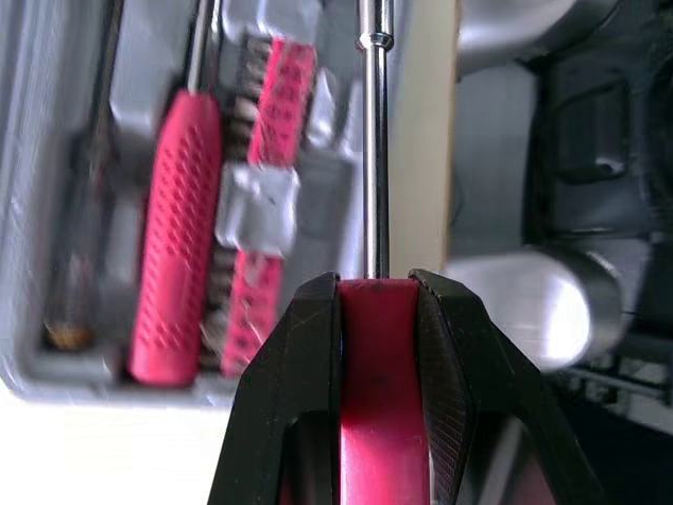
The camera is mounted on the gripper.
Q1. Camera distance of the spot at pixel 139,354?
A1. 14.2 centimetres.

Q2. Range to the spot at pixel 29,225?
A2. 12.9 centimetres.

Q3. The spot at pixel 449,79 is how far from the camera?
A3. 19.5 centimetres.

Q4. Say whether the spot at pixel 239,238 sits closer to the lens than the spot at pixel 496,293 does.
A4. Yes.

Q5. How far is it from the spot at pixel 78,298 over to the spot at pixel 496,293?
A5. 26.9 centimetres.

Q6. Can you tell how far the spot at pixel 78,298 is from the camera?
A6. 14.0 centimetres.

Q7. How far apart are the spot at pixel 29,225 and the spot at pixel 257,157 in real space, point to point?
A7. 7.5 centimetres.

